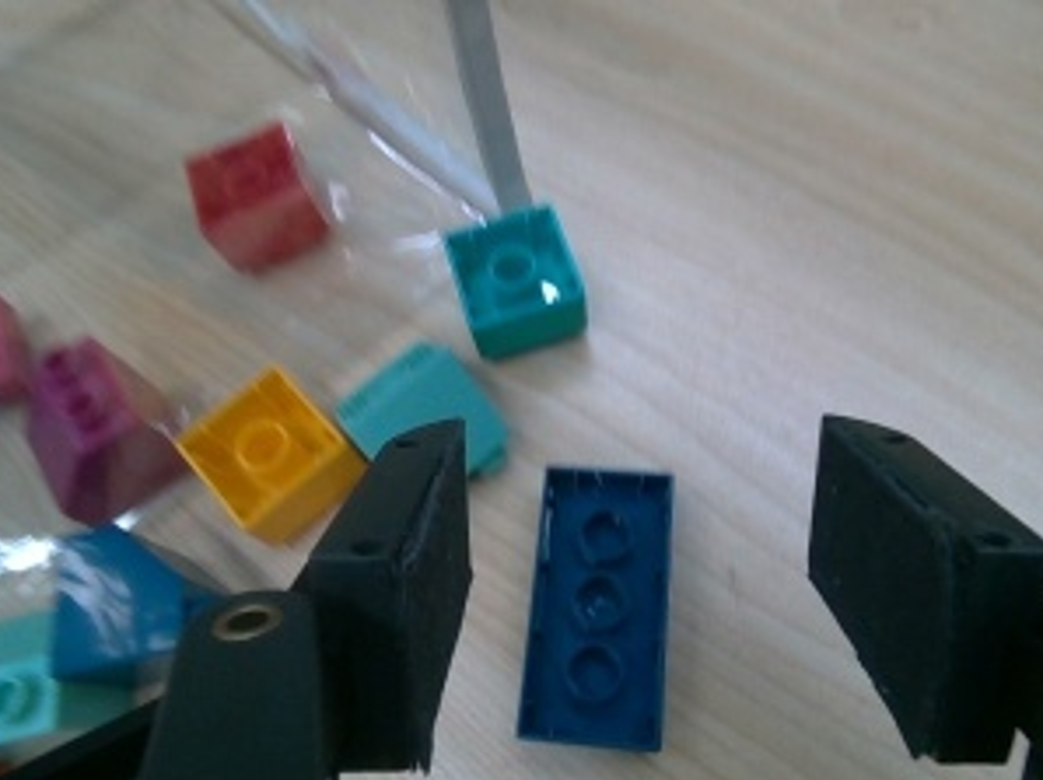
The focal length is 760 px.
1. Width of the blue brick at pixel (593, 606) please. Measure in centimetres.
It measures about 3.2 centimetres.
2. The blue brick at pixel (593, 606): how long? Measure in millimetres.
Looks like 62 millimetres.
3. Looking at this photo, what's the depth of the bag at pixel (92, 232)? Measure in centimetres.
24.6 centimetres or so.
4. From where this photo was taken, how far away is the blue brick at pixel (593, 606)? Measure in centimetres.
Its depth is about 17.9 centimetres.
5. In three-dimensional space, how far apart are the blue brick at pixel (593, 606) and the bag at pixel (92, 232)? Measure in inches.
About 8.0 inches.
